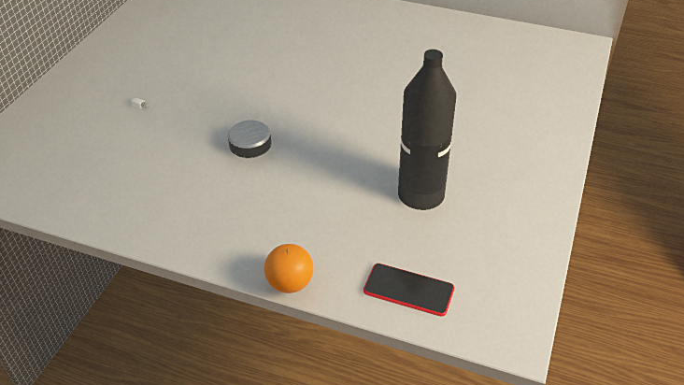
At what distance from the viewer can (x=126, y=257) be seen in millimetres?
1296

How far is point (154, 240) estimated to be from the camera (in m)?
1.321

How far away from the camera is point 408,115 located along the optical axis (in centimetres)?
123.4

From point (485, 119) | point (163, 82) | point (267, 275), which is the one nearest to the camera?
point (267, 275)

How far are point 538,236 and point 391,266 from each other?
0.275 m

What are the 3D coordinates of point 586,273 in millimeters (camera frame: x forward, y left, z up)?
(2178, -714, -236)

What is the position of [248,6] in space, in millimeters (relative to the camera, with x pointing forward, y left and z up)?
(1888, 240, 475)

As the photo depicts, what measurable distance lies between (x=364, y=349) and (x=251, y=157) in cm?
76.3

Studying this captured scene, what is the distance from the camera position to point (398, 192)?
1388 mm

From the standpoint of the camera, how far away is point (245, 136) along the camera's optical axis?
1467 mm

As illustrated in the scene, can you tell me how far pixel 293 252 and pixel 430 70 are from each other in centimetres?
36.5

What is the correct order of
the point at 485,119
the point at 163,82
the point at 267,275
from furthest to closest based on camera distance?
the point at 163,82
the point at 485,119
the point at 267,275

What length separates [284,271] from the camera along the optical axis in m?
1.184

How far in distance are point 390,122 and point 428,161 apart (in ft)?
0.936

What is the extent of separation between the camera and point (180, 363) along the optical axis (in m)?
1.976

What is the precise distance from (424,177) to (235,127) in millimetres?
413

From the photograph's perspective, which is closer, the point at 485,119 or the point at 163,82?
the point at 485,119

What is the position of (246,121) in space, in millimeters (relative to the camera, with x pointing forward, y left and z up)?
(1502, 194, 145)

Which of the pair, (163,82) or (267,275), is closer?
(267,275)

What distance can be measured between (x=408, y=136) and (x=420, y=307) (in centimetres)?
28.7

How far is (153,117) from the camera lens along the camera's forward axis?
1570mm

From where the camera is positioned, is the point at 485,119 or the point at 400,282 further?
the point at 485,119

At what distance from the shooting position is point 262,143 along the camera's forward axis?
1457 millimetres
